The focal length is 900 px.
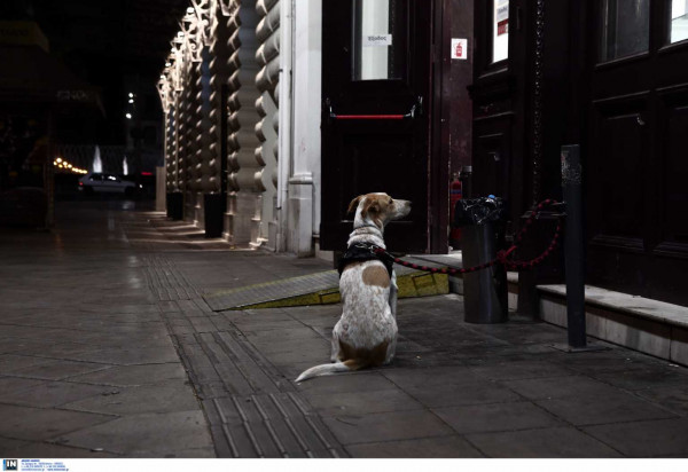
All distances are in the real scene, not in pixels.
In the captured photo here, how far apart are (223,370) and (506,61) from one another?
167 inches

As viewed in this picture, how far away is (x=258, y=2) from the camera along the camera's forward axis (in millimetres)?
15531

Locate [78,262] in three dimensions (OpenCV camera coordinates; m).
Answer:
(-3.78, 0.38, 12.83)

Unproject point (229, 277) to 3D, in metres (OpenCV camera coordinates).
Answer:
(-1.37, 0.50, 10.80)

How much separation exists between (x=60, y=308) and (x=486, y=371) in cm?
444

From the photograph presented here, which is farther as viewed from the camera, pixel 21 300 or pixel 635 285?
pixel 21 300

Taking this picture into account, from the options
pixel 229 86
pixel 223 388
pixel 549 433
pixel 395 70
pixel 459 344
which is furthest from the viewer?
pixel 229 86

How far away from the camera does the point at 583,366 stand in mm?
5527

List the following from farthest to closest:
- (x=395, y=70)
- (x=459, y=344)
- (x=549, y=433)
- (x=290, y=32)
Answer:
(x=290, y=32) → (x=395, y=70) → (x=459, y=344) → (x=549, y=433)

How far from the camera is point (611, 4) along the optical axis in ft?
22.9

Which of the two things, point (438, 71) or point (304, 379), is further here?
point (438, 71)

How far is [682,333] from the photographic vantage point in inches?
213

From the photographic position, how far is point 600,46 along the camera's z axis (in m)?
7.05

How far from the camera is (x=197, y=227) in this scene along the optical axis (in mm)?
23828

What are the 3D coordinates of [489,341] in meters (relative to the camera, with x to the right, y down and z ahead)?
(1.03, 0.75, 6.38)

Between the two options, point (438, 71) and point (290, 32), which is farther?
point (290, 32)

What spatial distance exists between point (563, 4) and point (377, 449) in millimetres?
4656

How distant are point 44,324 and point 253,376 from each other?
8.86 ft

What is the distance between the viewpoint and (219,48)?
65.1 ft

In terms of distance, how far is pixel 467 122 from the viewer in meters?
11.6

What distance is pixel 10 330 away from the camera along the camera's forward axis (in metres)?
6.99

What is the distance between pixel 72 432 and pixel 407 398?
5.52ft

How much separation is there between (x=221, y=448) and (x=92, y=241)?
1449 centimetres
